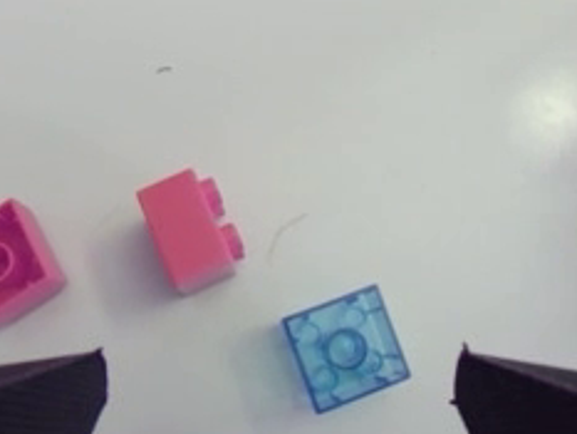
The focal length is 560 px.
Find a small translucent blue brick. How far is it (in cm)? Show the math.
Location: (338, 333)
Edge pixels: (300, 366), (393, 330)
Size in the image = √((393 − 300)² + (366 − 330)²) = 100 px
Real size ≈ 3.0 cm
Distance from the camera = focal length × real size / size in the image = 560 × 3.0 / 100 = 16.8 cm
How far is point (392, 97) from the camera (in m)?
0.209
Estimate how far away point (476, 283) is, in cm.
19.4
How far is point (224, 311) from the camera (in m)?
0.190
